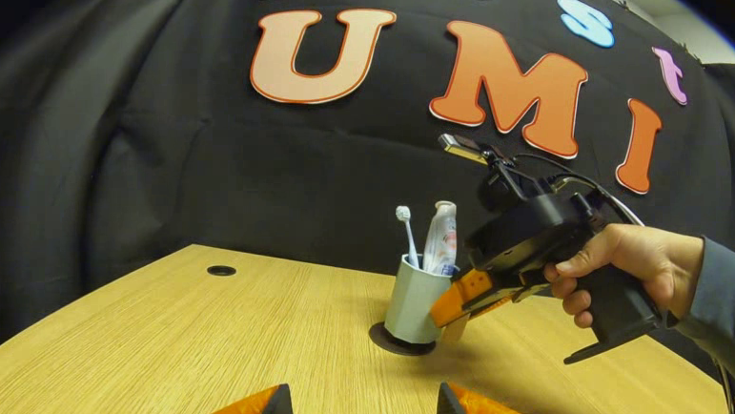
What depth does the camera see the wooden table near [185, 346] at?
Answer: Around 10 inches
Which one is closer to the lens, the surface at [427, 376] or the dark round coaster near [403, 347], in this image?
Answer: The surface at [427, 376]
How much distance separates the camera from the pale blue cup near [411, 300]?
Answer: Around 13 inches
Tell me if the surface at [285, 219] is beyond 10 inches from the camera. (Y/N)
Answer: Y
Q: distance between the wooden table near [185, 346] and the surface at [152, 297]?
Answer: Around 6 inches
